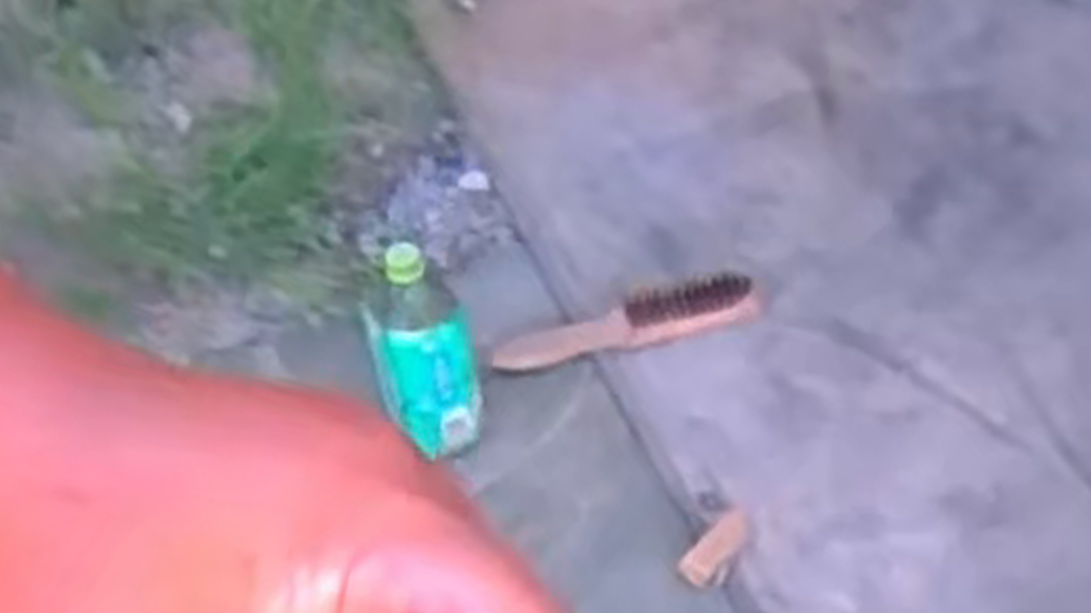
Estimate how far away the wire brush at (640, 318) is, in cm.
156.3
